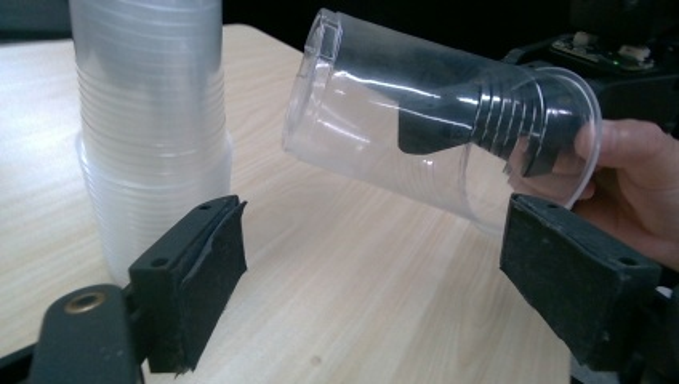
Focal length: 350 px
Is the cup at [417, 136] in excess of 290 millimeters from the lens? no
For point [226, 284] and point [412, 208], whose distance to the camera is larger? point [412, 208]
Give the depth of point [580, 95] relative to the camera. Answer in millimetres. Roughly is fine. Number only. 131
